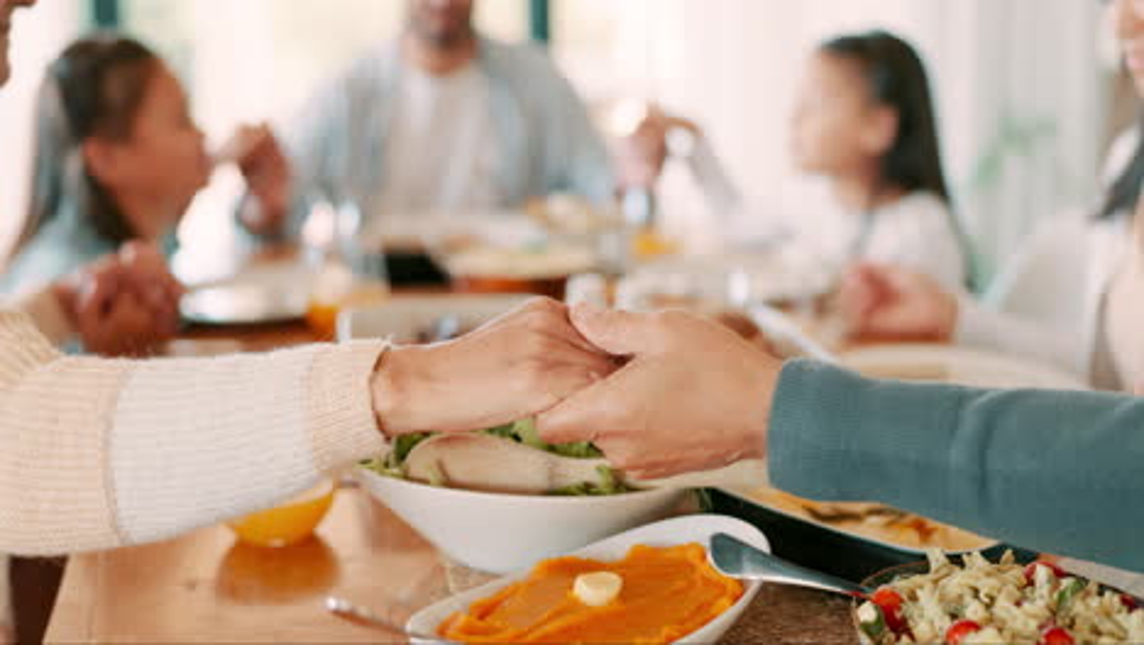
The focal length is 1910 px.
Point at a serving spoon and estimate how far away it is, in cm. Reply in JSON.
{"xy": [543, 467], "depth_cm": 129.9}
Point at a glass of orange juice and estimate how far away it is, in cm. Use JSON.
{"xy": [343, 272], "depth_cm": 216.8}
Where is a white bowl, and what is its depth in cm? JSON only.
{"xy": [514, 519], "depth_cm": 127.0}
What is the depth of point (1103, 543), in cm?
110.6
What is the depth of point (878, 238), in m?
2.490
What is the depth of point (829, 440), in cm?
113.9
